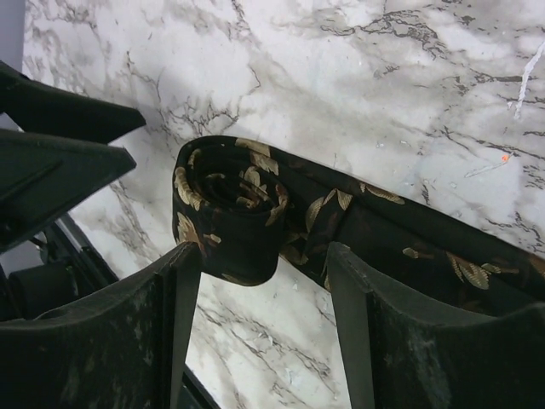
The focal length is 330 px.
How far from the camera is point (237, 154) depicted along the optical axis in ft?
0.699

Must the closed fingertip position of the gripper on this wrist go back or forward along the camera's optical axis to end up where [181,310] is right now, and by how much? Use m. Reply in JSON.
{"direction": "back", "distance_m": 0.028}

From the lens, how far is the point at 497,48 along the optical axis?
0.138 metres

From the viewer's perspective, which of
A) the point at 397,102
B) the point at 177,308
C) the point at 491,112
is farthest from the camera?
the point at 397,102

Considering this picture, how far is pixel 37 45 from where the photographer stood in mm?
410

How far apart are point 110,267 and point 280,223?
0.271 metres

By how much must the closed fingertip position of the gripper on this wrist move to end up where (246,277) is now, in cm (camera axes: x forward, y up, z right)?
(3.0, -1.8, -1.0)

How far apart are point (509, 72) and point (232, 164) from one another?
5.88 inches

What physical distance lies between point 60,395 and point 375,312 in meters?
0.067

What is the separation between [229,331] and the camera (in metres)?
0.263

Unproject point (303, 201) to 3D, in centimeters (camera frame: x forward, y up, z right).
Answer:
(19.5, 0.3, 1.6)

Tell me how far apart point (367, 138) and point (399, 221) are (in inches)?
1.86

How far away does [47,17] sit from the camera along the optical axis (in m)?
0.384

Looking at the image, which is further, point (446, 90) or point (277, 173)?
point (277, 173)

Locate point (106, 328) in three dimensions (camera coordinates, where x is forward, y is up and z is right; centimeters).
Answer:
(7.0, -2.6, -3.6)

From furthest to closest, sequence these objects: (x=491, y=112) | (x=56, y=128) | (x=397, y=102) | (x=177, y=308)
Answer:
(x=56, y=128) > (x=397, y=102) > (x=491, y=112) > (x=177, y=308)

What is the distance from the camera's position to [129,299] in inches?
3.29

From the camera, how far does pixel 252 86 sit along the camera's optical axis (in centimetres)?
21.7

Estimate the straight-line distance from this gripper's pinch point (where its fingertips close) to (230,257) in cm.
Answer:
3.2

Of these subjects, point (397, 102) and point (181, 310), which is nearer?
point (181, 310)

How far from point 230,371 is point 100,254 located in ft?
0.727

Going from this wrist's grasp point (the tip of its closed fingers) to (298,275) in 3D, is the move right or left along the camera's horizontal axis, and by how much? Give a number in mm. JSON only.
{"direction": "right", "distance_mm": 21}

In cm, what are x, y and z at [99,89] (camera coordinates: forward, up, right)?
(33.5, 11.9, -17.8)

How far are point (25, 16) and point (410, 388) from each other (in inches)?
22.38

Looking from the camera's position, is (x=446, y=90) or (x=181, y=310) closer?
(x=181, y=310)

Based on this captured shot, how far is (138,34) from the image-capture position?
284 millimetres

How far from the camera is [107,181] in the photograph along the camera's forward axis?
0.618 feet
